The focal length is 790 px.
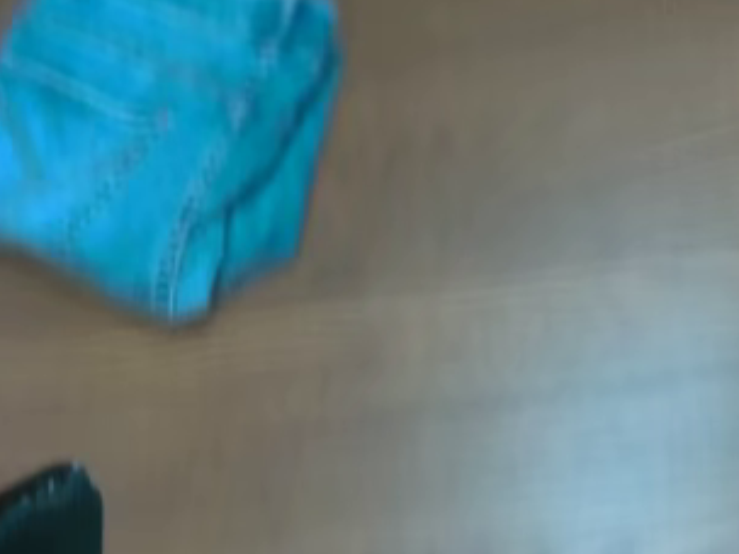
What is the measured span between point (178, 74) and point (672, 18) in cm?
35.4

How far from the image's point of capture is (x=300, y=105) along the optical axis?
0.544 m

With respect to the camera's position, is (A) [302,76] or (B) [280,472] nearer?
(B) [280,472]

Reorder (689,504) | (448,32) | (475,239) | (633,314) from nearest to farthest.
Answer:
(689,504)
(633,314)
(475,239)
(448,32)

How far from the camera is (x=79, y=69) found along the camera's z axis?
54.6 centimetres

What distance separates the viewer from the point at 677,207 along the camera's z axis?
0.499 meters

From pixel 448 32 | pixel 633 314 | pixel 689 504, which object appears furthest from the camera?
pixel 448 32

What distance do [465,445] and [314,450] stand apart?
8.9cm

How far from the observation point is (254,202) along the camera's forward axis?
0.523 metres

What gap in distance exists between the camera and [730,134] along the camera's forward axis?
51.2 centimetres

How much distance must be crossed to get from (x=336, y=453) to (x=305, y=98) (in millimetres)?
237

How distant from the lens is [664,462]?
44.1 centimetres

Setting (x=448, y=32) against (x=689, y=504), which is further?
(x=448, y=32)

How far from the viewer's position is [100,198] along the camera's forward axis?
0.507 m

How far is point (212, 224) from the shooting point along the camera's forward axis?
502 millimetres

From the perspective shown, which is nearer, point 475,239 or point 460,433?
point 460,433

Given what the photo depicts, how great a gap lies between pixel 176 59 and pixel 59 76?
3.07 inches

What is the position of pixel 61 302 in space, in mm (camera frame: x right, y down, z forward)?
(-198, 16, 551)

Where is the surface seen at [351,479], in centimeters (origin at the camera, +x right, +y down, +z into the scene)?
(-0.9, 11.7, 47.2)

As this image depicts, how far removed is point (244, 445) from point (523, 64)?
0.324m

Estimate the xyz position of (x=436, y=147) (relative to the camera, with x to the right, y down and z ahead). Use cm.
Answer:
(4.8, -9.1, 54.8)

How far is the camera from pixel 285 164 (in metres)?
0.536

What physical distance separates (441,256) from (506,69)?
15.5cm
